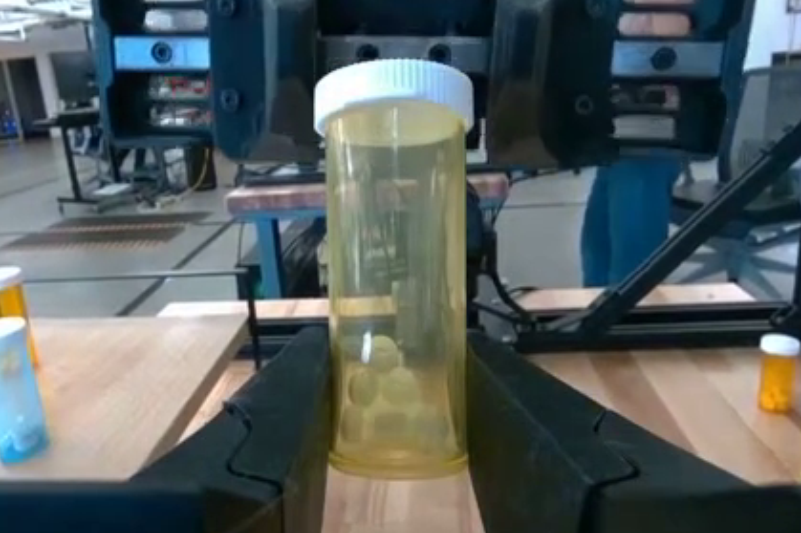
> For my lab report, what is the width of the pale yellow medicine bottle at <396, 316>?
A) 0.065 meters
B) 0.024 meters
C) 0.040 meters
B
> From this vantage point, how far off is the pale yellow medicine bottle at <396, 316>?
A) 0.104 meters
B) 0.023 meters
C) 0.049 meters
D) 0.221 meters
A
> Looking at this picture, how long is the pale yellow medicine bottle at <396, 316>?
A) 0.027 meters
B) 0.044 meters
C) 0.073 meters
C
